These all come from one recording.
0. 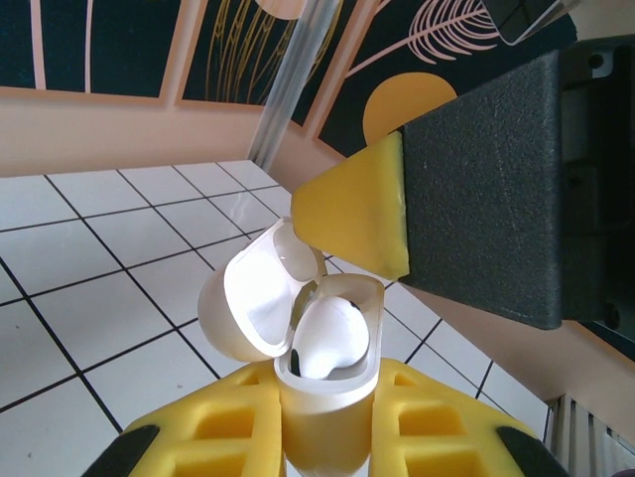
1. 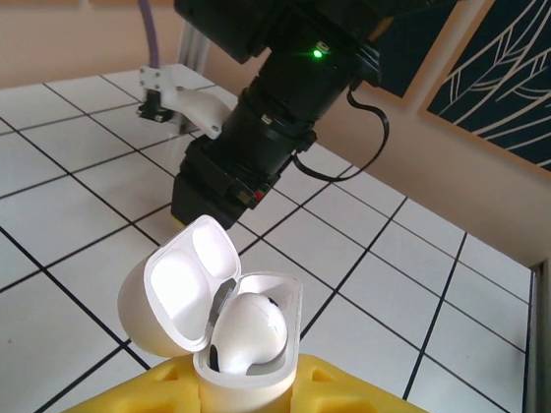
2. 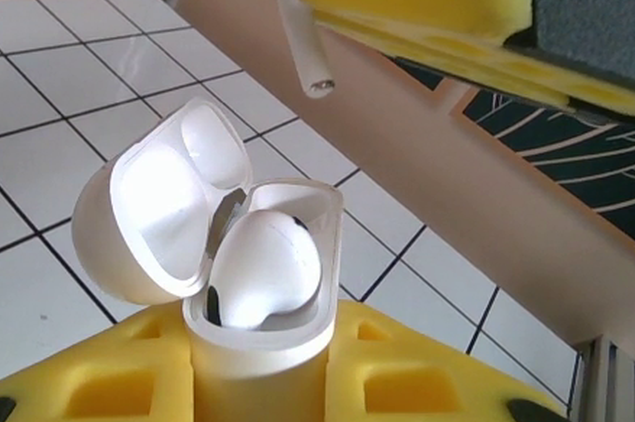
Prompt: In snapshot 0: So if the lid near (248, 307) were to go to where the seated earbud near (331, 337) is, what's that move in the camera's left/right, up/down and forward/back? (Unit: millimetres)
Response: Right by 17 mm, down by 5 mm, back by 4 mm

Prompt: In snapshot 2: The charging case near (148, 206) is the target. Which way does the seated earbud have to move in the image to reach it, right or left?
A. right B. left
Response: B

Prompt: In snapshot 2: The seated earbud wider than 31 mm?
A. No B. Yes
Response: A

